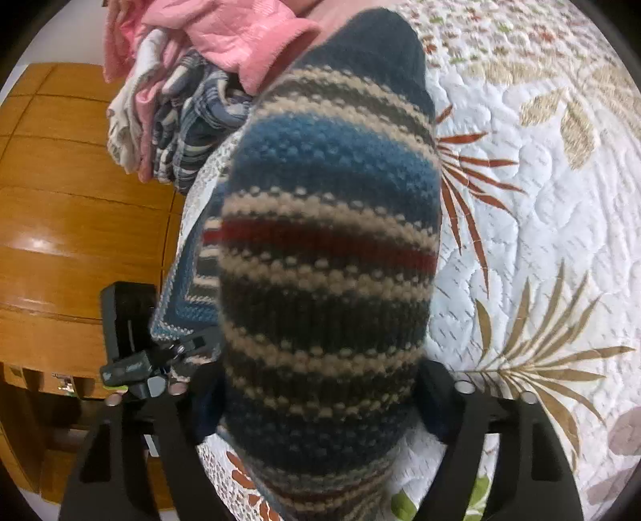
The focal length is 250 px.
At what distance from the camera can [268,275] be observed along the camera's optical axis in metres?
0.071

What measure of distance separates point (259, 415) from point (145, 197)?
168.3 centimetres

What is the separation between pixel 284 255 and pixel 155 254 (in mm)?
1627

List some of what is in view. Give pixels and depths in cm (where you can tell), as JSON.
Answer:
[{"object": "bedspread", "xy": [552, 224]}, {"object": "wooden floor", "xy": [72, 224]}, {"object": "striped knit garment", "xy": [332, 249], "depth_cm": 7.0}]

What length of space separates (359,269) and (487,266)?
0.077 meters

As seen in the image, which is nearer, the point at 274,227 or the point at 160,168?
the point at 274,227

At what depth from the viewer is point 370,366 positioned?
7.5cm

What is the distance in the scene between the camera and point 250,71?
251 mm

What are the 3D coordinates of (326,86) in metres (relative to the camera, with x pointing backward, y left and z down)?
(-0.069, -0.002, -0.066)

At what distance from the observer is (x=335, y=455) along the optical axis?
0.241ft

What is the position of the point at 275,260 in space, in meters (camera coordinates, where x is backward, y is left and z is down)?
(-0.070, 0.013, -0.004)

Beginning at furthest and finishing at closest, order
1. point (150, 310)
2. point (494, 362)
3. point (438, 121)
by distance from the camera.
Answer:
1. point (150, 310)
2. point (438, 121)
3. point (494, 362)

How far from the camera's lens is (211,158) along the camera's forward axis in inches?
15.86

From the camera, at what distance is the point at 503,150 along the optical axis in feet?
0.297

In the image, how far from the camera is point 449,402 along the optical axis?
0.227ft

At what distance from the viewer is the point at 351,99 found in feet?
0.229

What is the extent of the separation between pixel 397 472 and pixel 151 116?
605 mm

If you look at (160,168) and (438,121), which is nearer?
(438,121)
